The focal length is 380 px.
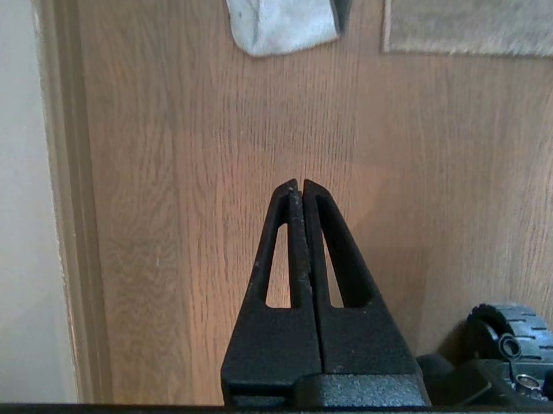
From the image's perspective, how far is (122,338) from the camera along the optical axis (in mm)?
585

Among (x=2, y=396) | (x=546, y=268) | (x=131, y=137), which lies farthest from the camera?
(x=546, y=268)

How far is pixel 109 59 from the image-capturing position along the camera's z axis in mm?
494

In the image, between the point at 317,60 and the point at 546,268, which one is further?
the point at 546,268

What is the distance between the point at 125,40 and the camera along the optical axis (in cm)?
49.0

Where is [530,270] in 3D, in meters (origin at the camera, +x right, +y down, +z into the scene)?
(0.387, 0.098, 0.578)

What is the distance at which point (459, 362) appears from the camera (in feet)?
1.979

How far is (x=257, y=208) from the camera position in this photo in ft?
1.795

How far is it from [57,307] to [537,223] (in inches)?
26.89

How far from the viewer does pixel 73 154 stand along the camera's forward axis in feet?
1.565

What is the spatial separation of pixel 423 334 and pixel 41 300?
0.548 metres

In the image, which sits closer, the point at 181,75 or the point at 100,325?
the point at 181,75

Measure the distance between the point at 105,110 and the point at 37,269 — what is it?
0.736ft

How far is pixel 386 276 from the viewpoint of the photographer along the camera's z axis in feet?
1.889

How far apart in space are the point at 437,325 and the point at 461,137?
0.958 feet

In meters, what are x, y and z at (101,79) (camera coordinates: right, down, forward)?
(-0.235, -0.171, 0.499)

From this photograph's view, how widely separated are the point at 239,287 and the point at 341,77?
33.7cm

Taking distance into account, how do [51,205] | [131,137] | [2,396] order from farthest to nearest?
[131,137] → [51,205] → [2,396]

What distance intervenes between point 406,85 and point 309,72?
0.435ft

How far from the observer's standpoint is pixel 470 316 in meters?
0.574

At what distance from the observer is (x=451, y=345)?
60.0 cm

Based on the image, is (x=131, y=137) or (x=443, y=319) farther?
(x=443, y=319)

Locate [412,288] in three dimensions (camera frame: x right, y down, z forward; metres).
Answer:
(0.209, 0.126, 0.581)
